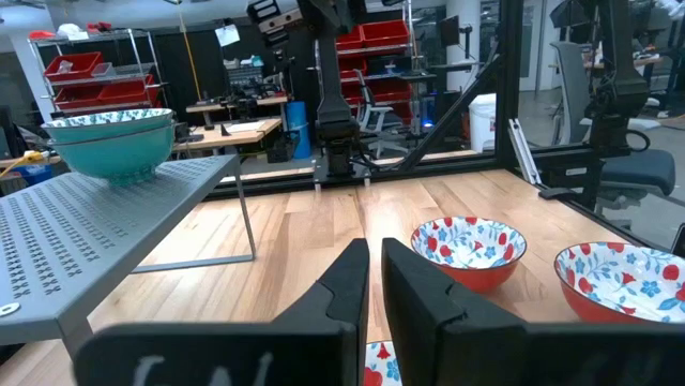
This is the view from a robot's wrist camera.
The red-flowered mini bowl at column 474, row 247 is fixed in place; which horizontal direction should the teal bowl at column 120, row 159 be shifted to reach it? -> right
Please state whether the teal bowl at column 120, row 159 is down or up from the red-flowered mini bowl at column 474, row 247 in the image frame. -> up
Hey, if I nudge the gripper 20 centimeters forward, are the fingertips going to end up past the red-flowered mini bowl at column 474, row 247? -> no
